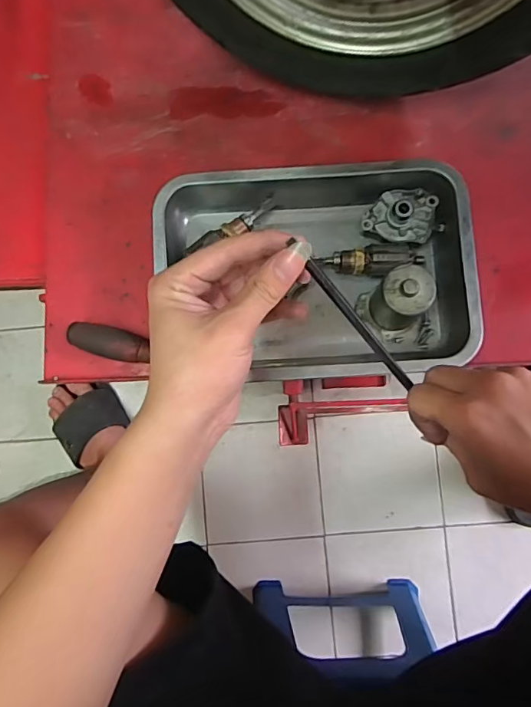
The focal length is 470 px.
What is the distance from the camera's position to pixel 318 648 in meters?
0.758

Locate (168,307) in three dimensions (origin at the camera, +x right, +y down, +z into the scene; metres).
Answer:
(-0.056, -0.026, 0.271)

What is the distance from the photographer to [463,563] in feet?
2.550

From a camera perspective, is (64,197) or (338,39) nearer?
(338,39)

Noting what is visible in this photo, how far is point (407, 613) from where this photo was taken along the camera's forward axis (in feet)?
2.178

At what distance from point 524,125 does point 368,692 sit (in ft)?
1.982

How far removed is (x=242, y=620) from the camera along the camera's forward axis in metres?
0.443

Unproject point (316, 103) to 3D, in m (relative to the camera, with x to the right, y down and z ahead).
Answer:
(0.056, -0.277, 0.541)

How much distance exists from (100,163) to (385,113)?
1.056ft

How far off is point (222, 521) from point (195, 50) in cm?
67.5

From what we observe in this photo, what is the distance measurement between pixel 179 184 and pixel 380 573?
669mm

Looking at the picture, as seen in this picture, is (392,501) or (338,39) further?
(392,501)

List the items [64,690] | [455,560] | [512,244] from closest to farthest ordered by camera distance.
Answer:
1. [64,690]
2. [512,244]
3. [455,560]

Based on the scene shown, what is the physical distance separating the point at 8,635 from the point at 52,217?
42.4cm

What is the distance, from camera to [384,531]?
790 mm

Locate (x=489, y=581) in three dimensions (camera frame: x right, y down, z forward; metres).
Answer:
(0.369, 0.379, 0.778)

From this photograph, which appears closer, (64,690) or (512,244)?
(64,690)

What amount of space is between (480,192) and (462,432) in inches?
13.44

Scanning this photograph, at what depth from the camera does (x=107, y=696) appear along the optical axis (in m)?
0.279

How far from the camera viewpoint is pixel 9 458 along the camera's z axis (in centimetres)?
82.2

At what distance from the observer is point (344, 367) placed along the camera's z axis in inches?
17.97

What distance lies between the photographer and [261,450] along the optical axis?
81.2cm

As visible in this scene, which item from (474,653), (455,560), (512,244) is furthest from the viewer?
(455,560)
